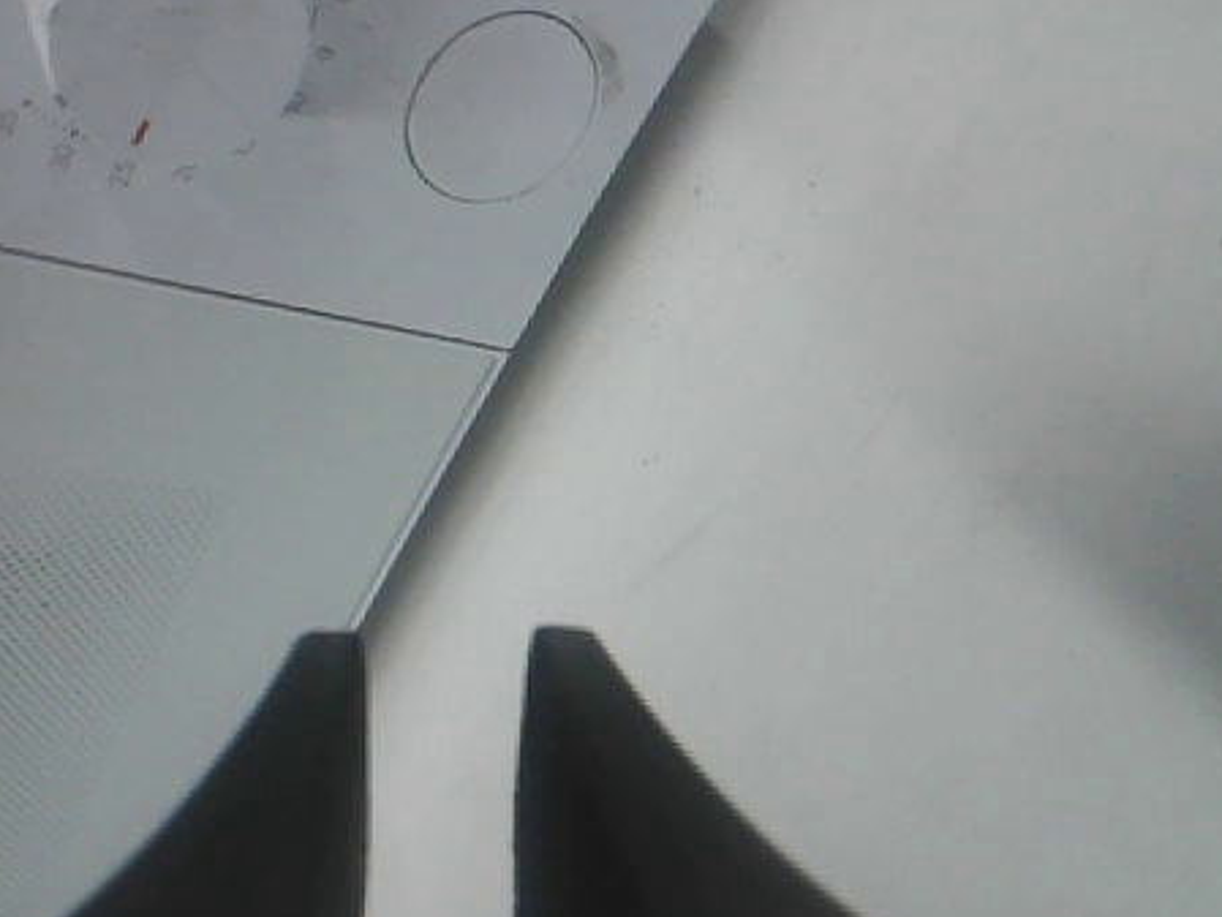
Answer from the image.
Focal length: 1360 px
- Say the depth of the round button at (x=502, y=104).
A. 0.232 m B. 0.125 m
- A.
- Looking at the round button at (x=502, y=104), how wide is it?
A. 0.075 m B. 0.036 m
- B.
